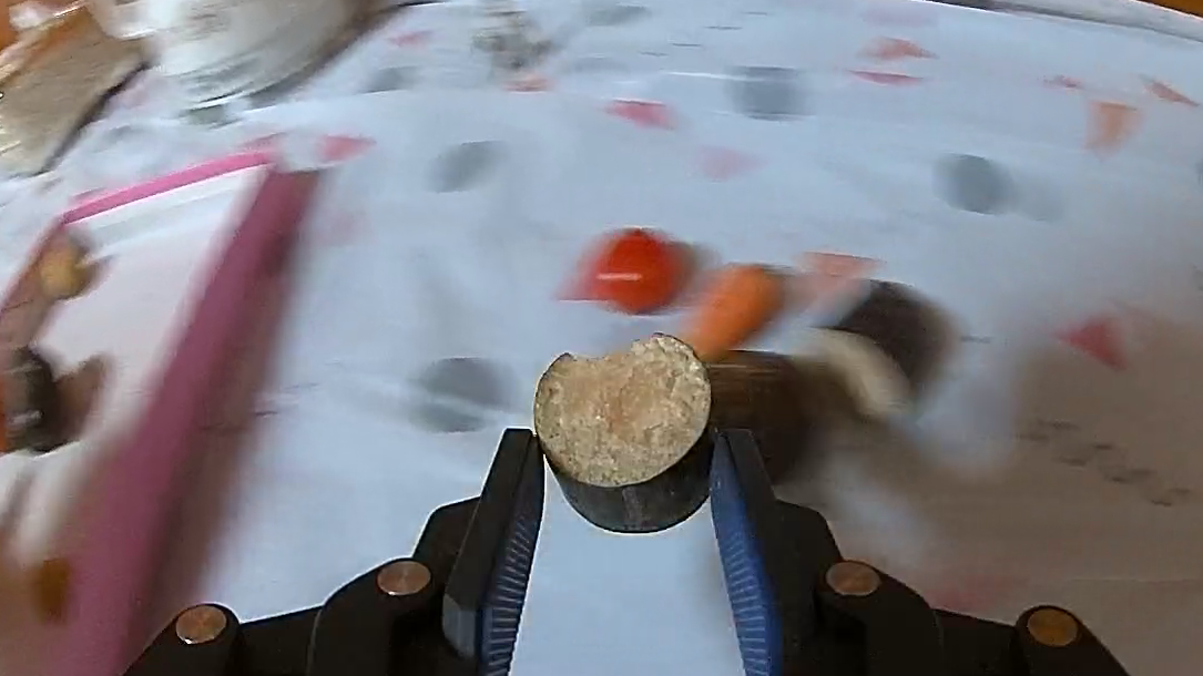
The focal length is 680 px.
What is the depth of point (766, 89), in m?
0.294
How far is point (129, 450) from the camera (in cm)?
17.3
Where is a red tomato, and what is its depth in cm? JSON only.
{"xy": [636, 275], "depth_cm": 21.8}
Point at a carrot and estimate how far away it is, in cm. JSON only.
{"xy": [741, 299], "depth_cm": 20.8}
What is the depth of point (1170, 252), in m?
0.213
